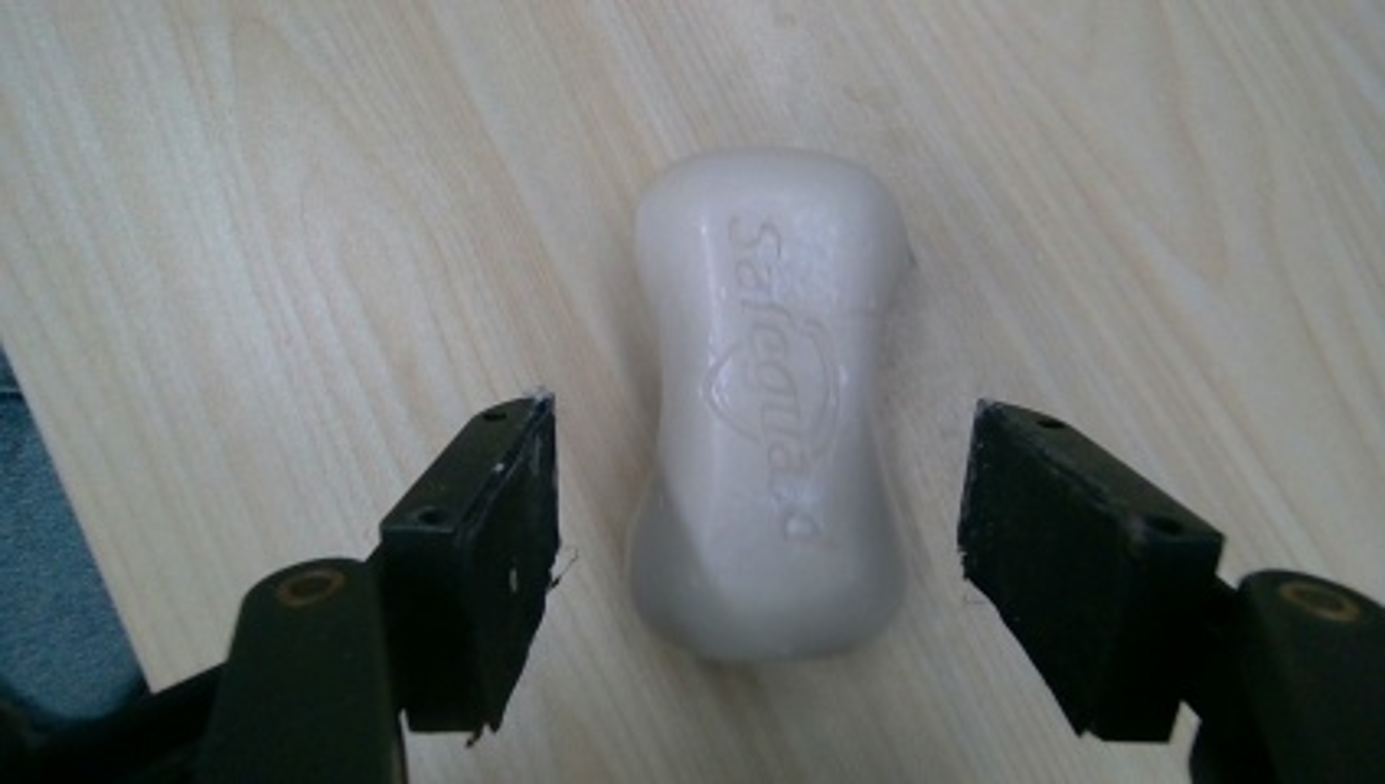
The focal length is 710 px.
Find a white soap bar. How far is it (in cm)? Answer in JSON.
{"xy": [765, 570], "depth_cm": 11.6}
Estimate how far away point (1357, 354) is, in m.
0.158
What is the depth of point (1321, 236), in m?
0.159
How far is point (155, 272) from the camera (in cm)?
14.5
